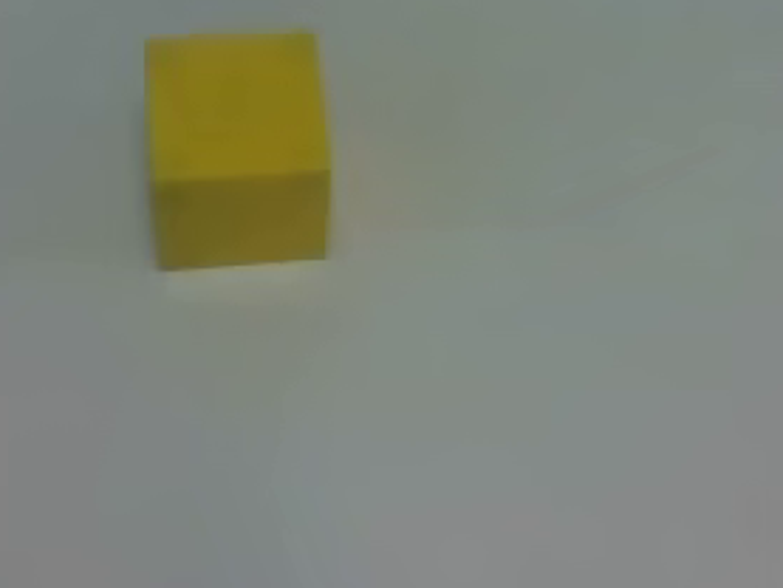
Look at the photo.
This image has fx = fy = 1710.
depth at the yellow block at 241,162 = 37.7 centimetres
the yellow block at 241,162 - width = 3.9 centimetres
